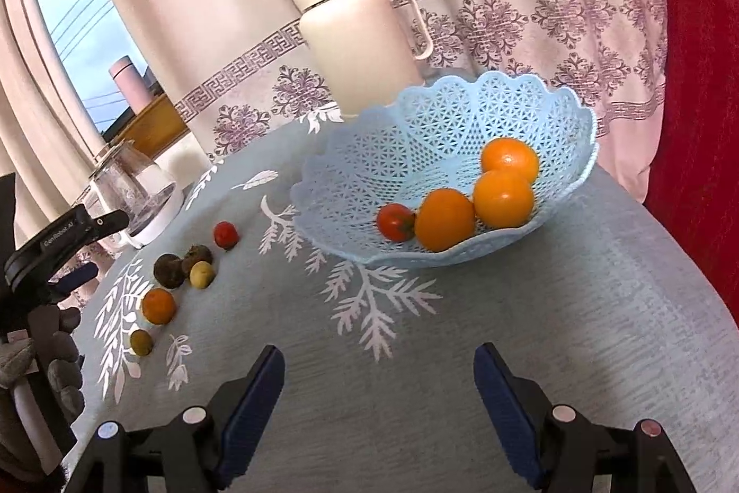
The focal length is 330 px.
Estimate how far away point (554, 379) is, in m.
0.118
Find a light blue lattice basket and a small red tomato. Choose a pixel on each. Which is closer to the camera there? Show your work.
Light blue lattice basket: pixel (412, 147), depth ≈ 28.4 cm
Small red tomato: pixel (395, 221), depth ≈ 21.3 cm
Comparison: 21.3 < 28.4
Closer to the camera: small red tomato
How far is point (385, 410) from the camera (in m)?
0.146
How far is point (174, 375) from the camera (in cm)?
22.7
